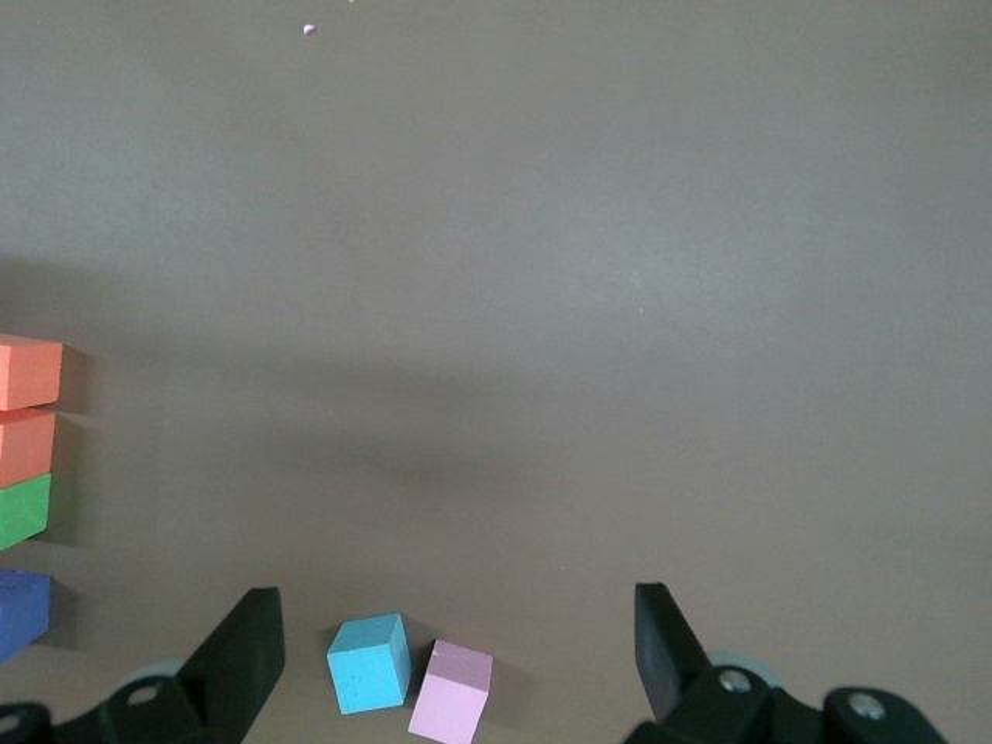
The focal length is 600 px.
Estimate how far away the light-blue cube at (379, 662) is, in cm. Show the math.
Real span: about 7.5 cm
Endpoints: (330, 672), (410, 657)
Apparent span = sqrt((410 - 330)^2 + (672 - 657)^2) = 81 px
Distance from the camera = focal length * real span / apparent span = 600 * 7.5 / 81 = 55.6 cm
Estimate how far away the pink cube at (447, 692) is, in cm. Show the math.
Real span: about 5.9 cm
Endpoints: (422, 685), (484, 704)
Apparent span = sqrt((484 - 422)^2 + (704 - 685)^2) = 65 px
Distance from the camera = focal length * real span / apparent span = 600 * 5.9 / 65 = 54.5 cm
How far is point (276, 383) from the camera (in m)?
0.575
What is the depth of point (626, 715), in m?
0.593
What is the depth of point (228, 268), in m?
0.565
